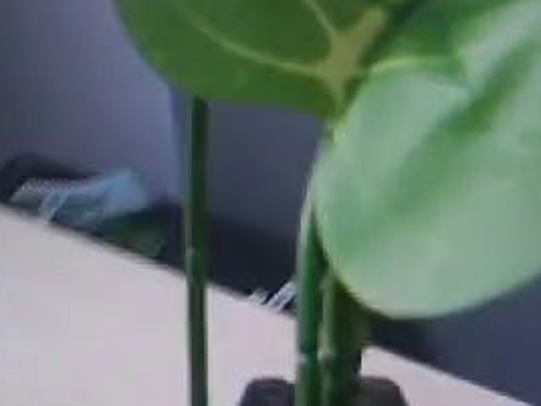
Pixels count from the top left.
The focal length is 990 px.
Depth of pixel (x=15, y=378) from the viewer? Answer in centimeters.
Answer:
Depth: 69.6 cm.
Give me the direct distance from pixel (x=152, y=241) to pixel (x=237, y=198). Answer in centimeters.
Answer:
14.0 cm or so.
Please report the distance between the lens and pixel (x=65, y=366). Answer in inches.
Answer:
About 27.6 in from the camera.
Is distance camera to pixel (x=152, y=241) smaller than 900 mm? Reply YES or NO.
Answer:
NO
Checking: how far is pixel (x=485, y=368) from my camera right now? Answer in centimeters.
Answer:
103.2 cm.
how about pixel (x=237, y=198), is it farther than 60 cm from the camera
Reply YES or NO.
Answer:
YES
